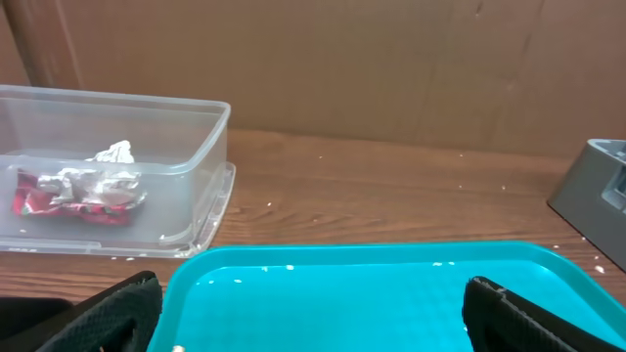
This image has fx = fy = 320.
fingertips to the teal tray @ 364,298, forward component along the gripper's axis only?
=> 0.143 m
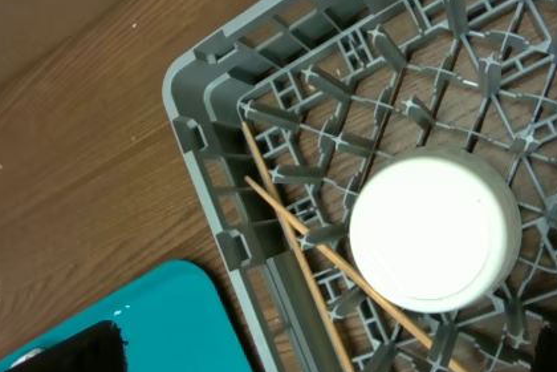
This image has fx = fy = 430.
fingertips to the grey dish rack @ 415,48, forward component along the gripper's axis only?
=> 0.303 m
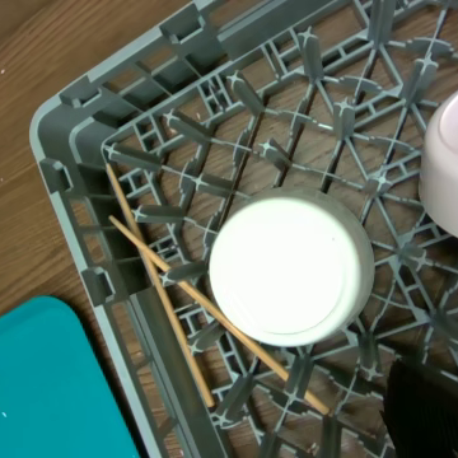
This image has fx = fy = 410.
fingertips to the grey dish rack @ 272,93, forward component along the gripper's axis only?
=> 0.303 m
